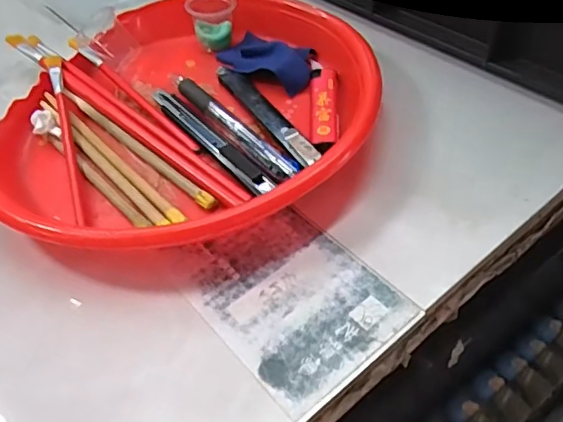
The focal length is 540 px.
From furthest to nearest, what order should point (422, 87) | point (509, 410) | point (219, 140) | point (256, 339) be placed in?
point (509, 410)
point (422, 87)
point (219, 140)
point (256, 339)

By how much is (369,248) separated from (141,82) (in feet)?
0.72

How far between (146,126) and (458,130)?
0.665 feet

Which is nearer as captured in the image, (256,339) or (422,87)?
(256,339)

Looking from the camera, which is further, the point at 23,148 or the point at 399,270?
the point at 23,148

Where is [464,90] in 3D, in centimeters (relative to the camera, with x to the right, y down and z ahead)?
(12.8, -8.5, 37.5)

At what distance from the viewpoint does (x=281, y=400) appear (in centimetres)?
23.3

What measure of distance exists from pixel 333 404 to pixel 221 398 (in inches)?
1.96

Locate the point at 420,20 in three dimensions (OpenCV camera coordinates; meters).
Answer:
(0.108, -0.149, 0.418)

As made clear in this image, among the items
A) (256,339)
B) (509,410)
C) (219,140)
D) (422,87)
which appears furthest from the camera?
(509,410)

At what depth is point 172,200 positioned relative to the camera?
313 millimetres

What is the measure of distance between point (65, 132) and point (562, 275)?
457 millimetres

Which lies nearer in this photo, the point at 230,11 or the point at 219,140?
the point at 219,140

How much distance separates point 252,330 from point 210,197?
0.283ft

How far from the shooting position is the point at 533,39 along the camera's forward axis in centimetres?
34.5

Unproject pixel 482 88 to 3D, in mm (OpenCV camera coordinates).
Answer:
(141, -86, 376)

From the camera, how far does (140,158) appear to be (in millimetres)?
340

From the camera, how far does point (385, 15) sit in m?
0.42

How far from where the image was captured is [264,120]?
0.35 metres

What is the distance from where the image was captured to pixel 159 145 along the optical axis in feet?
1.13

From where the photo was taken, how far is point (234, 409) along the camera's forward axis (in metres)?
0.23

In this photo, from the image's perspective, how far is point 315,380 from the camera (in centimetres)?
23.8

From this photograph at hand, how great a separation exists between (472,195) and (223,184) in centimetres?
14.4
